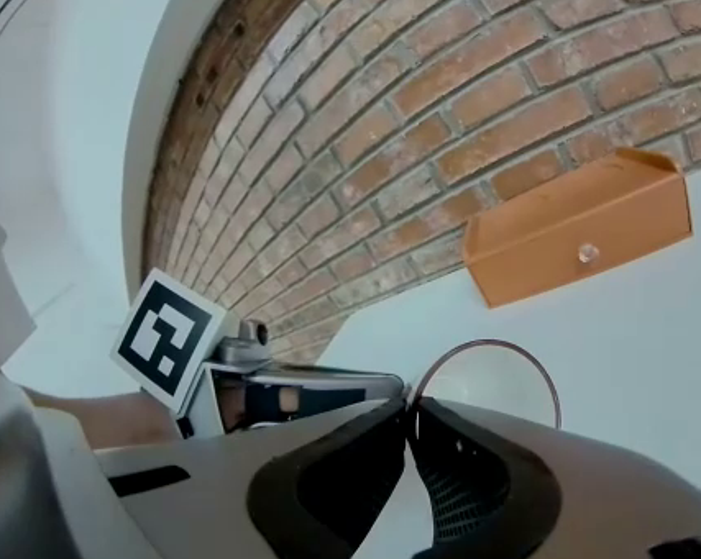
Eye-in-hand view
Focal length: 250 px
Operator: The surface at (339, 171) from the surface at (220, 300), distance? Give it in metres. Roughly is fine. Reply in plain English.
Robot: The real-world distance between the surface at (339, 171) and the surface at (220, 300) is approximately 0.75 m.
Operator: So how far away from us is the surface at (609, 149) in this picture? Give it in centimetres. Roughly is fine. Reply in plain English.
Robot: The surface at (609, 149) lies at roughly 19 cm from the camera.
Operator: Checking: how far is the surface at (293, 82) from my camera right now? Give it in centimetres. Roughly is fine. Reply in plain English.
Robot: The surface at (293, 82) has a depth from the camera of 37 cm.
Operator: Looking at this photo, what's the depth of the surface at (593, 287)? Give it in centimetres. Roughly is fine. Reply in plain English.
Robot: The z-distance from the camera to the surface at (593, 287) is 17 cm.
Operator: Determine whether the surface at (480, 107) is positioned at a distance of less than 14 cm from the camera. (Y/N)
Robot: N.
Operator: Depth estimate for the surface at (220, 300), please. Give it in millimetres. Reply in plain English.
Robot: The camera sees the surface at (220, 300) at a depth of 940 mm.
